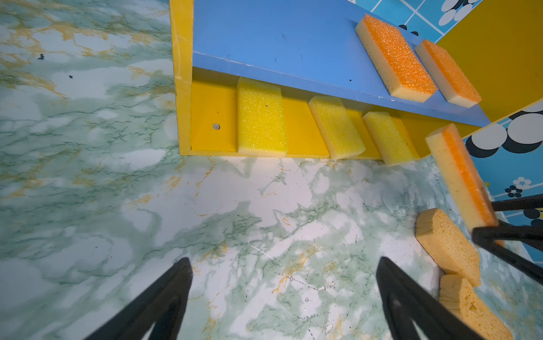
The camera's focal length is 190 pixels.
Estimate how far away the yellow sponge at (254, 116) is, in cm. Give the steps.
Physical span ≈ 7.1 cm
Edges: (237, 117), (284, 116)
Apparent span = √((284 - 237)² + (117 - 116)²) = 47 px
Depth = focal length × physical span / apparent span = 190 × 7.1 / 47 = 28.7 cm
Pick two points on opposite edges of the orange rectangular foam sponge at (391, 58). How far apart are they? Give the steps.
Physical span ≈ 13.2 cm
Edges: (363, 16), (421, 102)
Apparent span = √((421 - 363)² + (102 - 16)²) = 104 px
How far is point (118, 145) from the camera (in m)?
0.21
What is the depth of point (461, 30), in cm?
39.3
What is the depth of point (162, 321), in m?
0.08
